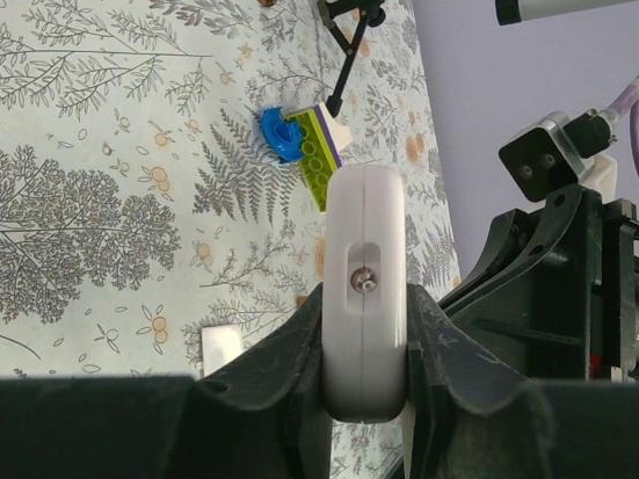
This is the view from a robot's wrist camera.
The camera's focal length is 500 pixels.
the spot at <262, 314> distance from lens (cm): 40.2
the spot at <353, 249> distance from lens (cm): 10.0
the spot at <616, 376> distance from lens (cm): 20.1
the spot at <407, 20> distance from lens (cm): 74.6
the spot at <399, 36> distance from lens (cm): 71.5
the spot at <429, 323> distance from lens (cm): 11.0
